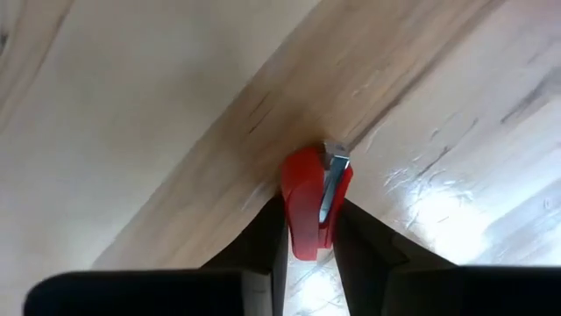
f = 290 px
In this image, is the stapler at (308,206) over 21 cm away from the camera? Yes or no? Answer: no
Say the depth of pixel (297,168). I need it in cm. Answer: It's 8.5 cm away.
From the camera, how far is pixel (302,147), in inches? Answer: The camera is 3.9 in from pixel (302,147).
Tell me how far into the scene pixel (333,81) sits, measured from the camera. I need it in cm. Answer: It's about 8.9 cm away.
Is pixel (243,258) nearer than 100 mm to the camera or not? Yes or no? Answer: yes
